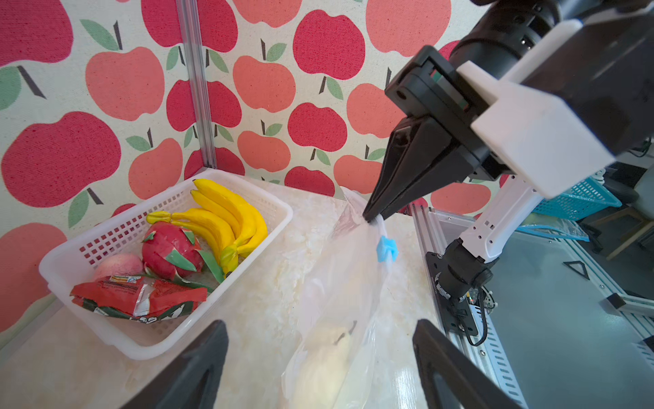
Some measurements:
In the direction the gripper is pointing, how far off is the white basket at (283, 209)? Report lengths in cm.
40.4

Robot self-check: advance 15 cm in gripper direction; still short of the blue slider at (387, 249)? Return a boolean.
false

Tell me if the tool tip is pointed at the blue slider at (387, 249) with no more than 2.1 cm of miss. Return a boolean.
false

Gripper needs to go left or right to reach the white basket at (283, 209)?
left

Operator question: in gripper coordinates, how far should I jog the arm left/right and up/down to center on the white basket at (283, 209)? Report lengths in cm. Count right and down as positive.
-9.2, 16.9

